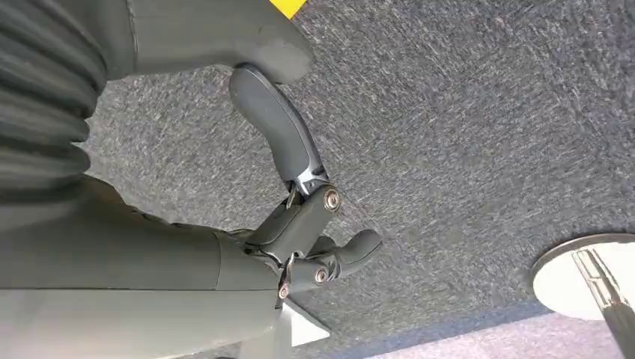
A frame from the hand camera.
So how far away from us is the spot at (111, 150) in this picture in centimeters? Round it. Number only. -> 88
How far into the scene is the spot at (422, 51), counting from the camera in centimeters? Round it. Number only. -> 59
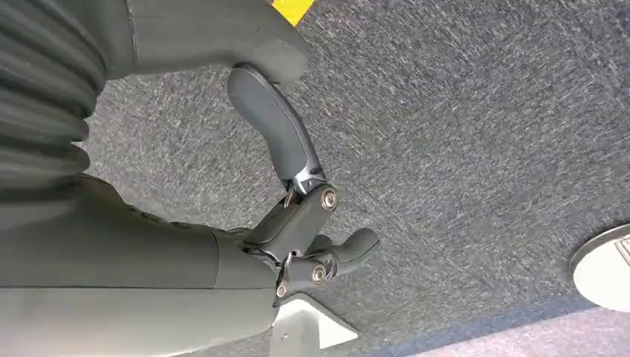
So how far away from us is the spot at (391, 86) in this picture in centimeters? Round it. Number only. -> 63
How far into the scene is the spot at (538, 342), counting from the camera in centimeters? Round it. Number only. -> 104
